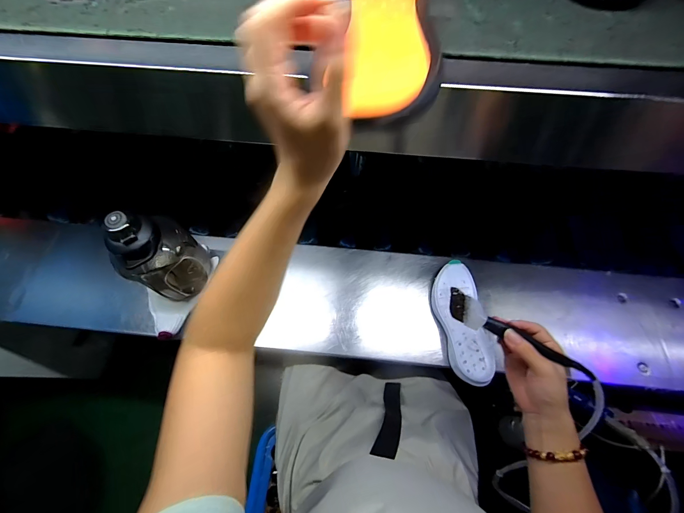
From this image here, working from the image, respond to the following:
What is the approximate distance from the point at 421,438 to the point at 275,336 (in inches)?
12.37

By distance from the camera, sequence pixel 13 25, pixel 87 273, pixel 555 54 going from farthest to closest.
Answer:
1. pixel 87 273
2. pixel 13 25
3. pixel 555 54

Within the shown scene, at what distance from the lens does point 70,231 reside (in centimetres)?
69.8

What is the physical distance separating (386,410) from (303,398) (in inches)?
7.01

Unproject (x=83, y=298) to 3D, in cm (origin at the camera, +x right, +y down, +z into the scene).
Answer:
(-56.2, 9.2, 63.2)

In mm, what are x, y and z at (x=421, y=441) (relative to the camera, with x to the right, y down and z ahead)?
(115, 267, 419)

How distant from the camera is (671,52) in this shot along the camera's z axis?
316mm

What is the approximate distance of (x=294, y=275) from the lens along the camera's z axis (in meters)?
0.643

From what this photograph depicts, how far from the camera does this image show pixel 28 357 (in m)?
0.783

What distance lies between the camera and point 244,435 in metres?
0.240

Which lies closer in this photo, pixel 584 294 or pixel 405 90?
pixel 405 90

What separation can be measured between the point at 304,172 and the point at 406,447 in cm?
39.8

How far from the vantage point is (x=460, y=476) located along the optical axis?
0.383 m

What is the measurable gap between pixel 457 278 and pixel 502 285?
4.71 inches

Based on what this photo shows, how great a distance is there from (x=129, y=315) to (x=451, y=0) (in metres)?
0.774

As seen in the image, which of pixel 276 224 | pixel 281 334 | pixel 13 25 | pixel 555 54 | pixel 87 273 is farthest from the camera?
pixel 87 273

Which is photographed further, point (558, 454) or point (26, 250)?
point (26, 250)

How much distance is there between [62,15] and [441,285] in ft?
2.269

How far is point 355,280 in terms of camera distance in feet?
2.120

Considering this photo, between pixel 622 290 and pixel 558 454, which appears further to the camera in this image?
pixel 622 290

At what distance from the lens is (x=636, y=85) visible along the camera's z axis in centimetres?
27.3

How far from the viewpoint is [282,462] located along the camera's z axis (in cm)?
47.8

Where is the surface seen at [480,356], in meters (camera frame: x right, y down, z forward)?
(0.261, 0.189, 0.548)
